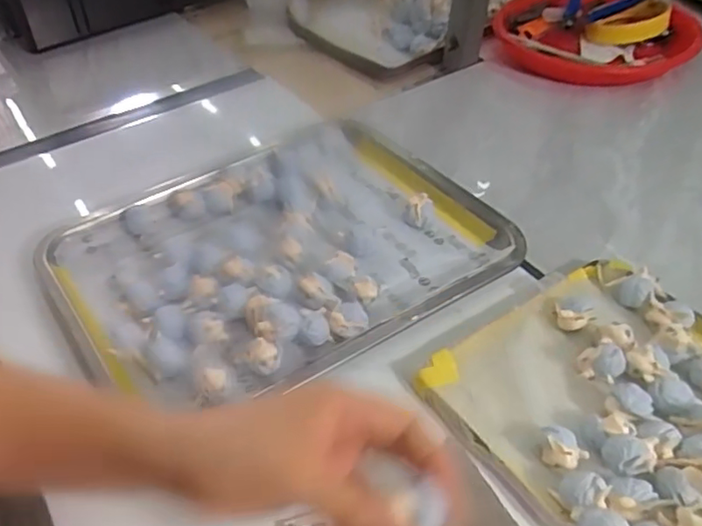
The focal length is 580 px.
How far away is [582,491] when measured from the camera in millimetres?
345

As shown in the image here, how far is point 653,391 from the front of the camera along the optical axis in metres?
0.399

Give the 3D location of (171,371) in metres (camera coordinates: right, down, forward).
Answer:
(-0.127, 0.077, 0.396)

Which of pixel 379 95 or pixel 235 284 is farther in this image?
pixel 379 95

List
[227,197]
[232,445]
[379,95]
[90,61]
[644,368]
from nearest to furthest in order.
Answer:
[232,445] → [644,368] → [227,197] → [379,95] → [90,61]

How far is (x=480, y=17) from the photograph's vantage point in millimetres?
740

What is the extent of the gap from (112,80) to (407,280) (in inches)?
25.21

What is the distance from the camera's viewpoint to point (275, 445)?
243 mm

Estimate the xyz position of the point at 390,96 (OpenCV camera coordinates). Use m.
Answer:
(0.042, -0.197, 0.743)

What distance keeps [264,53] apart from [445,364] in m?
0.592

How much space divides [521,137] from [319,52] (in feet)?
1.030

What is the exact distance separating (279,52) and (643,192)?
0.496 meters

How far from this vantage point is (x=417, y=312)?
447 mm

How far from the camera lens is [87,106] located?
2.984ft

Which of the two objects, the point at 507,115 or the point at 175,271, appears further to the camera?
the point at 507,115

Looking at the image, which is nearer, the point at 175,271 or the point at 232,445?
the point at 232,445

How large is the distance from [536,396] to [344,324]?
13.9 centimetres

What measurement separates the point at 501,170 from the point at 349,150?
0.487 ft

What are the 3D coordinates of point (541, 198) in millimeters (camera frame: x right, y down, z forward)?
(170, -57, 581)

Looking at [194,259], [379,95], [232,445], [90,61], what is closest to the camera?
[232,445]

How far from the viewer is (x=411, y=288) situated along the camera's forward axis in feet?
1.603

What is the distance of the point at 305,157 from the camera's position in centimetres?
61.4

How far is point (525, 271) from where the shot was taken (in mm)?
507
